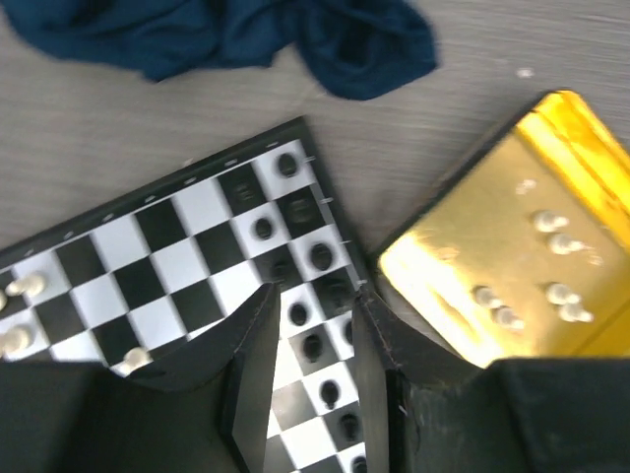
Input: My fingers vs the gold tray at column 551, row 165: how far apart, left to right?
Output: Right by 17.7cm.
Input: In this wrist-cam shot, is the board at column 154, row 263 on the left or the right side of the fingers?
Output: Left.
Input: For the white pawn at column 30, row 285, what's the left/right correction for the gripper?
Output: Left by 20.5cm.
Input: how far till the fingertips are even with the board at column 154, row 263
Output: 10.2cm.
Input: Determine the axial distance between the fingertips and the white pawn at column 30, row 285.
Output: 8.8cm.
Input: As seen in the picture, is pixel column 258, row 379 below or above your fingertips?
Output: Below.
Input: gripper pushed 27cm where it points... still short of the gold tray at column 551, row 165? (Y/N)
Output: N.
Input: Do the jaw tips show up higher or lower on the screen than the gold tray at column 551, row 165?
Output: Lower.
